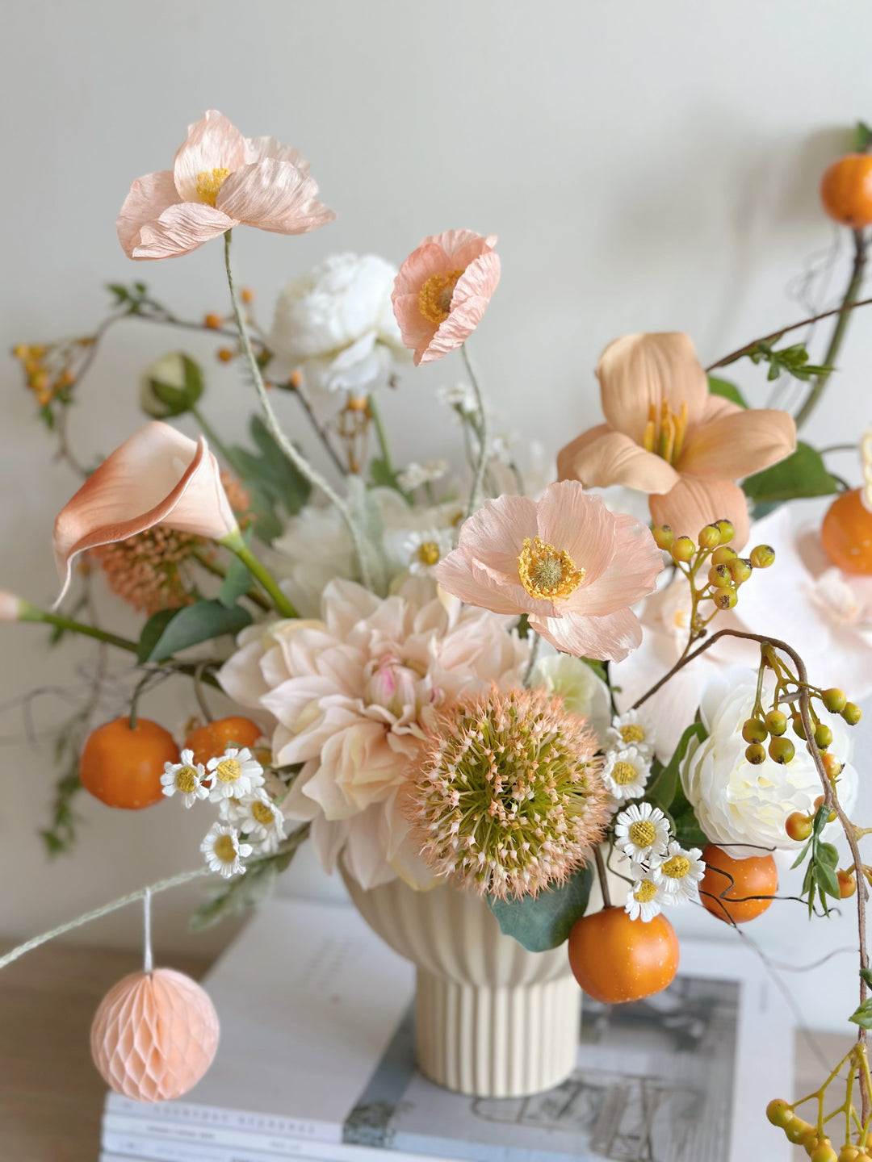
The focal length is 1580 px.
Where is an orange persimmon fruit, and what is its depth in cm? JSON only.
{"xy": [622, 955], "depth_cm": 60.5}
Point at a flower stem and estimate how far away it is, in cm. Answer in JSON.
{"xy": [280, 436], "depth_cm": 62.6}
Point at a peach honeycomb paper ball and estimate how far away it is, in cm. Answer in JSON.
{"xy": [153, 1035], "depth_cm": 64.9}
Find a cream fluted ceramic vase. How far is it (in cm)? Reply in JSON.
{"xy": [477, 992], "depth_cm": 73.9}
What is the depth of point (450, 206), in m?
0.832
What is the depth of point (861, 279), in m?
0.784
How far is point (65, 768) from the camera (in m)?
0.944
